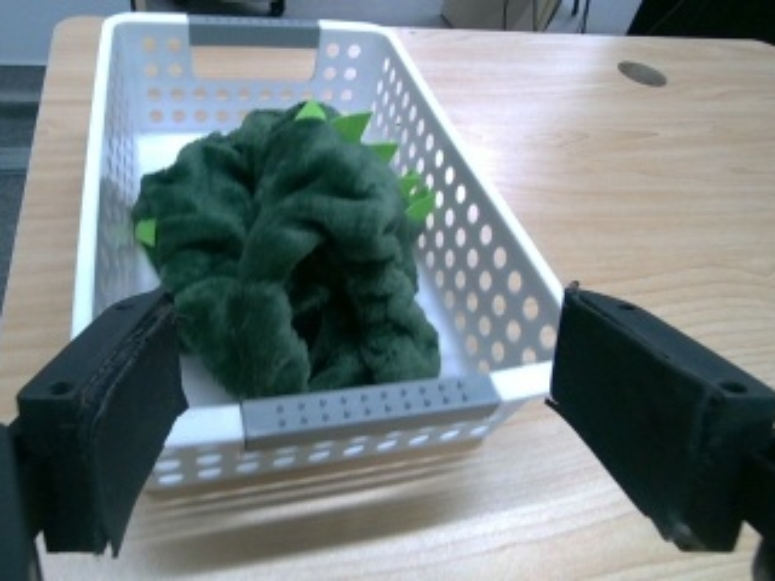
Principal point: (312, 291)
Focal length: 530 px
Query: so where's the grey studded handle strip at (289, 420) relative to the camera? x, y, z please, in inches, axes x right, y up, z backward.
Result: (-0.3, -1.5, -5.9)
